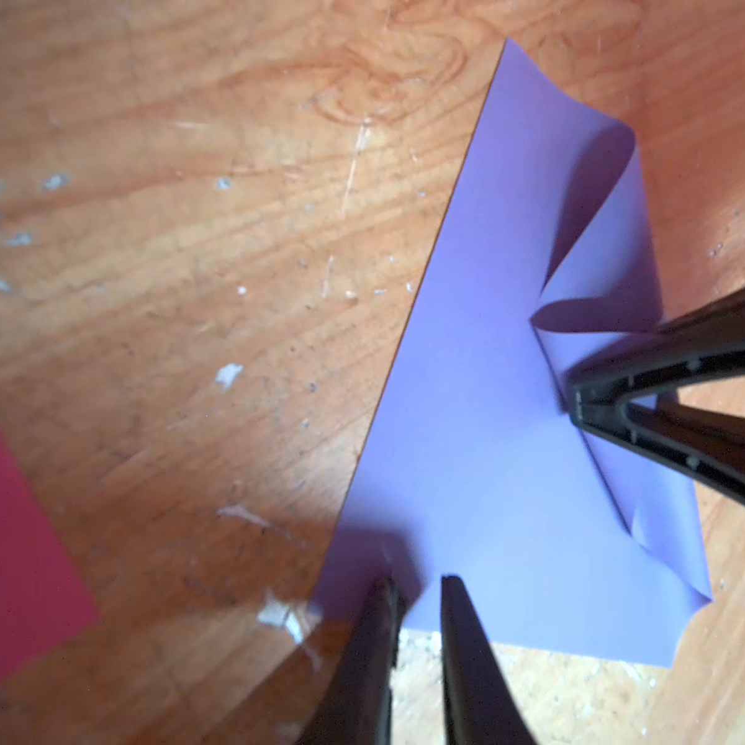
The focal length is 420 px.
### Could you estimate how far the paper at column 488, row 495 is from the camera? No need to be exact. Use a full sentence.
Relative to the camera, the paper at column 488, row 495 sits at a depth of 11 centimeters.

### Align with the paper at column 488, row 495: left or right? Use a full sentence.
To bring the tool in line with the paper at column 488, row 495, nudge it right.

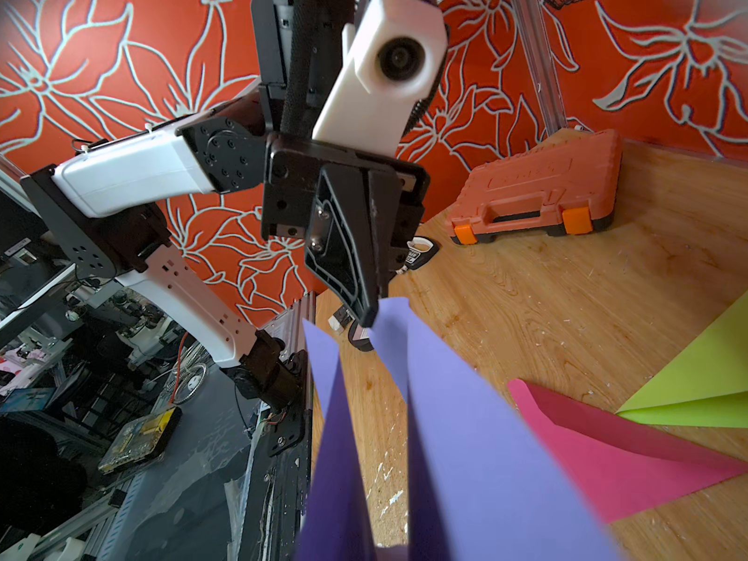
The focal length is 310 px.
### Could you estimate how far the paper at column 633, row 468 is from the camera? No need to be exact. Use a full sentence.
Relative to the camera, the paper at column 633, row 468 sits at a depth of 28 centimeters.

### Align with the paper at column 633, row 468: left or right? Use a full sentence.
To bring the tool in line with the paper at column 633, row 468, nudge it right.

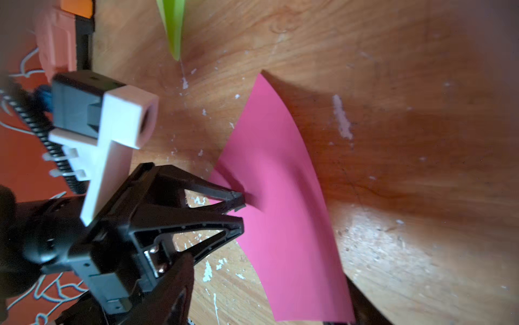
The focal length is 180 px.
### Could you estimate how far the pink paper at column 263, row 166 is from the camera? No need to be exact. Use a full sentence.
Relative to the camera, the pink paper at column 263, row 166 sits at a depth of 16 centimeters.

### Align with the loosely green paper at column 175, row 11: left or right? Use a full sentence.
To bring the tool in line with the loosely green paper at column 175, row 11, nudge it left.

